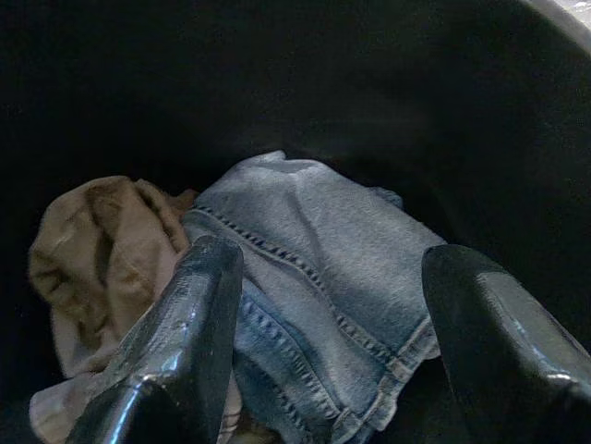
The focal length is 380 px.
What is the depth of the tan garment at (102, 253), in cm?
21.4
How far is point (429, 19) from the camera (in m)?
0.18
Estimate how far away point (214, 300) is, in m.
0.07
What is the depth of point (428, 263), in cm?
10.0
